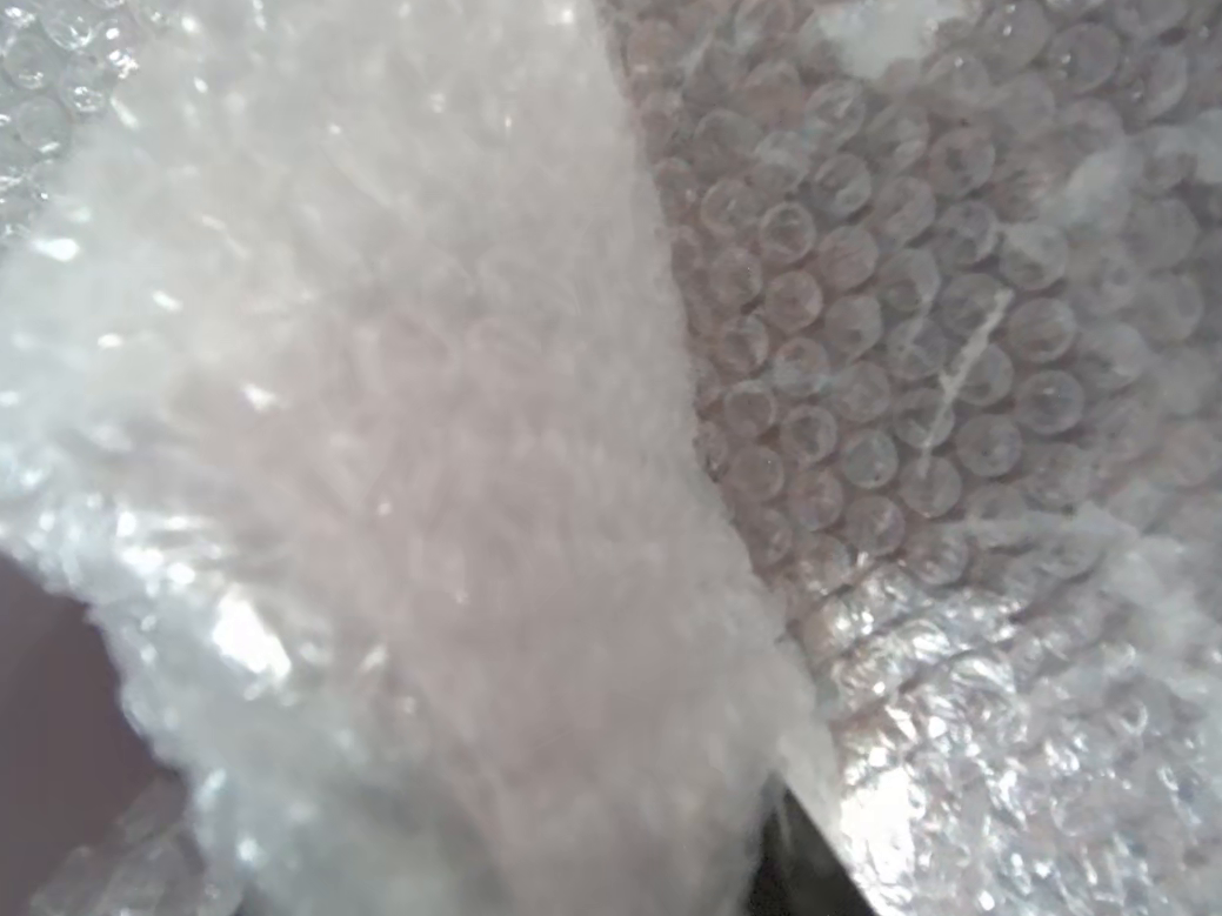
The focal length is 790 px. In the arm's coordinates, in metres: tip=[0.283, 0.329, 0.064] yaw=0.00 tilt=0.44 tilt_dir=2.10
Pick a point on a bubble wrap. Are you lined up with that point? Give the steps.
Bubble wrap: at (1174, 179)
Spot straight below the gripper: (620, 618)
Gap right in the image ≈ 0.084 m
Gap up in the image ≈ 0.073 m
Image right, in the arm's axes = (cos(yaw), sin(yaw)) = (cos(0.00), sin(0.00)) = (1.000, 0.000)
Image up, in the arm's axes = (-sin(yaw), cos(yaw)) = (0.000, 1.000)
Move = gap right × image right + gap up × image up = 0.084 × (1.000, 0.000) + 0.073 × (0.000, 1.000) = (0.084, 0.073) m
Goal = tip + move = (0.283, 0.329) + (0.084, 0.073) = (0.367, 0.402) m
Length of the move = √(0.084² + 0.073²) = 0.111 m
Lined up (within 0.02 m)? 0.111 ≥ 0.02, so no
